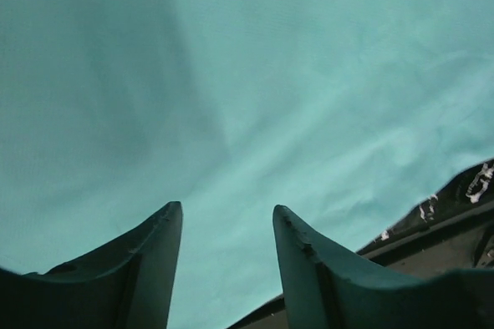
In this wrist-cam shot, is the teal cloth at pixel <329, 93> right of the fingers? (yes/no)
yes
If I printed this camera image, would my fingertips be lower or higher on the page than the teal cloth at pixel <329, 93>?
Lower.
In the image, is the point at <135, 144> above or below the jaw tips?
Above.
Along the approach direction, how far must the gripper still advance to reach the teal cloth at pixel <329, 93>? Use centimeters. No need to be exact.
About 8 cm.
